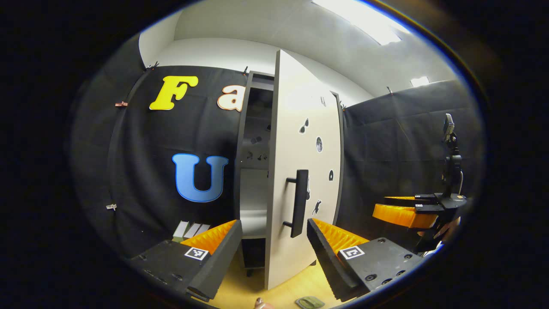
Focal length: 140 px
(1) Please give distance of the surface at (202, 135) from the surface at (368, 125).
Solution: 1.255 meters
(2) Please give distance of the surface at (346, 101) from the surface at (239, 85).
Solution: 1.366 meters
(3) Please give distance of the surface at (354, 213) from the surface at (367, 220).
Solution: 0.138 meters
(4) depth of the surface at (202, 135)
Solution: 0.750 meters
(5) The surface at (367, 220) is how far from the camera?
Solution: 0.775 meters
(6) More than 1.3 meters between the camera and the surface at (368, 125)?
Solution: no
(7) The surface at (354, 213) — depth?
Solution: 0.866 meters
